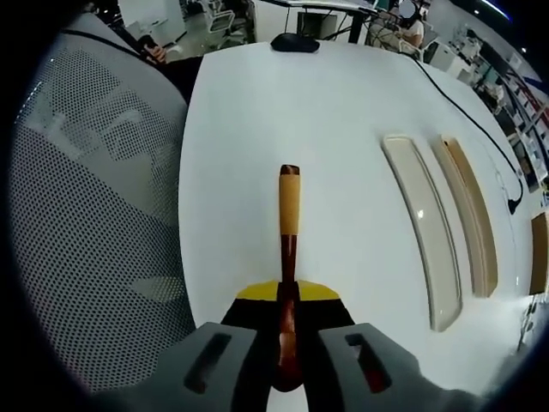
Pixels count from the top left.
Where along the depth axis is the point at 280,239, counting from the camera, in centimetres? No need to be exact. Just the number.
14

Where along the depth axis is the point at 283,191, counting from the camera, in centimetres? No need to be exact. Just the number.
14

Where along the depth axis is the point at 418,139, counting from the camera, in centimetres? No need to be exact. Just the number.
19

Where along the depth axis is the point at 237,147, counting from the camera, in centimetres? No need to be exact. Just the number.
18

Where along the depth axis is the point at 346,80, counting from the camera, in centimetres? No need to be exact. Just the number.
23

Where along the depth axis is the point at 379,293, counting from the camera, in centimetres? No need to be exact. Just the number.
12

